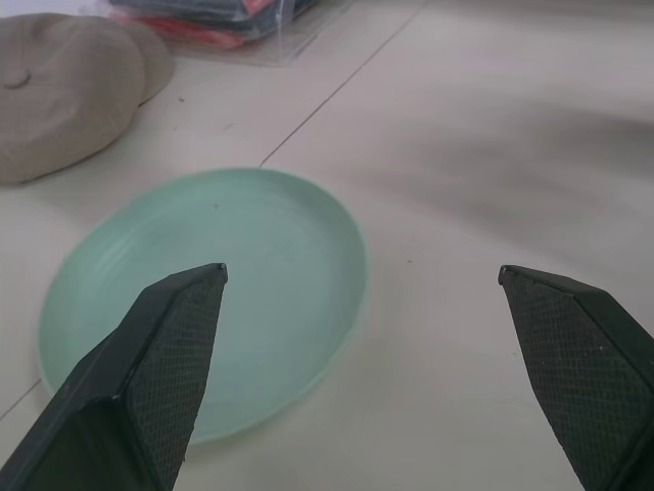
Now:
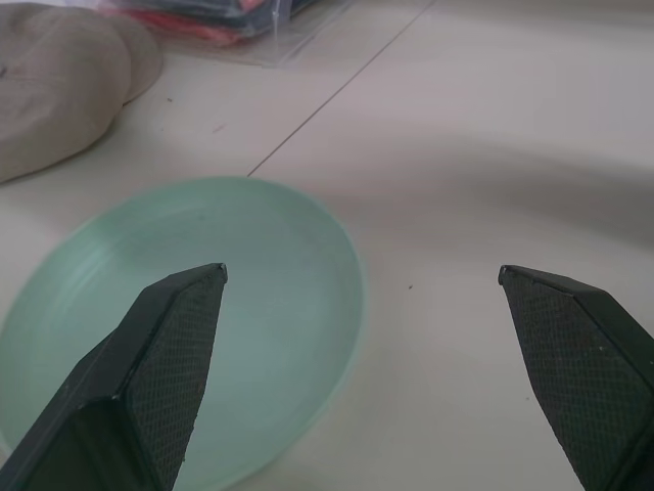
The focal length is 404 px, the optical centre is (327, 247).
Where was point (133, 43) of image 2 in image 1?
[146, 48]
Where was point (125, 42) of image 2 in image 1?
[138, 47]
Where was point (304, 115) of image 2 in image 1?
[308, 110]
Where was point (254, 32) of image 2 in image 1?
[259, 34]
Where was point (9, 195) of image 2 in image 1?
[37, 192]
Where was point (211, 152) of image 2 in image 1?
[222, 148]
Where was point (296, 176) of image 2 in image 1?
[303, 166]
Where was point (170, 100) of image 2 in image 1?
[181, 101]
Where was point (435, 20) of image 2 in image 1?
[431, 18]
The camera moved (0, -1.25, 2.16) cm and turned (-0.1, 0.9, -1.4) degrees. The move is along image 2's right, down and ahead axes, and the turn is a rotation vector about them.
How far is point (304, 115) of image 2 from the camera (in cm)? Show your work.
In image 1: (308, 110)
Lens distortion: small
Without the rotation = (308, 110) rotated by (0.1, -0.9, 1.4) degrees = (305, 109)
Shift in y = 109 - 115 = -6 px, too small to triangulate
Estimated depth ≈ 35.0 cm
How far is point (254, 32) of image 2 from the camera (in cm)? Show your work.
In image 1: (259, 34)
Lens distortion: small
Without the rotation = (259, 34) rotated by (0.1, -0.9, 1.4) degrees = (258, 31)
Shift in x = 258 - 254 = 4 px, too small to triangulate
Estimated depth ≈ 40.3 cm
